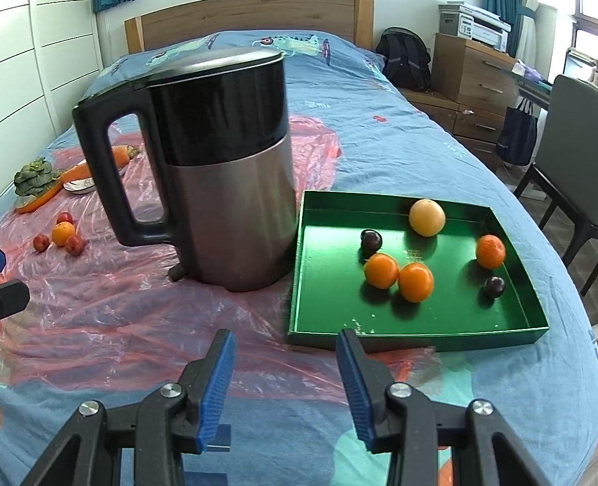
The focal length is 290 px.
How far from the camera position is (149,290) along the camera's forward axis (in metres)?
0.293

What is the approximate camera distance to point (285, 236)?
30.4 centimetres

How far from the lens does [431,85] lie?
148.5cm

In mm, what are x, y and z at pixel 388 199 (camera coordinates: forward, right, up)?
(389, 127, 62)

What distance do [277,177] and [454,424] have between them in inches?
9.05

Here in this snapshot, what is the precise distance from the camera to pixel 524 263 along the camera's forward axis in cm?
32.0

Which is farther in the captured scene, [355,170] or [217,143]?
[355,170]

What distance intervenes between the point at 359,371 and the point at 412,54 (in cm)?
186.1

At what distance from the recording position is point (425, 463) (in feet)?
0.148

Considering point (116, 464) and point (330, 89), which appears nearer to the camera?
point (116, 464)

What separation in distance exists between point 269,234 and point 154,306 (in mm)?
150

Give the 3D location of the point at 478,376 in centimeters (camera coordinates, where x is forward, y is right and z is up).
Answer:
(22.0, 18.2, -12.8)

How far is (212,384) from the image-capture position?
0.263 ft

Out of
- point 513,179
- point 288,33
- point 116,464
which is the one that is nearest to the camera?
point 116,464

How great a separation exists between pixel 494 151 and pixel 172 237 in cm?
200.8

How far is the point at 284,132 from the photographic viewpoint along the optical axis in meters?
0.238

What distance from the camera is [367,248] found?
336 millimetres

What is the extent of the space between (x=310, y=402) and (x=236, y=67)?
0.866 feet

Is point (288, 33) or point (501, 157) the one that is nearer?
point (288, 33)

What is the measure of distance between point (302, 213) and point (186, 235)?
0.539 feet

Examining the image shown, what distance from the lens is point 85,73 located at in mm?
1220

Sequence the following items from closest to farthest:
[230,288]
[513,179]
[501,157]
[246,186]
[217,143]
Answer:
1. [217,143]
2. [246,186]
3. [230,288]
4. [501,157]
5. [513,179]

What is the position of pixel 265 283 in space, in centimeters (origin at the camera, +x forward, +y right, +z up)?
(31.8, -3.7, -4.5)
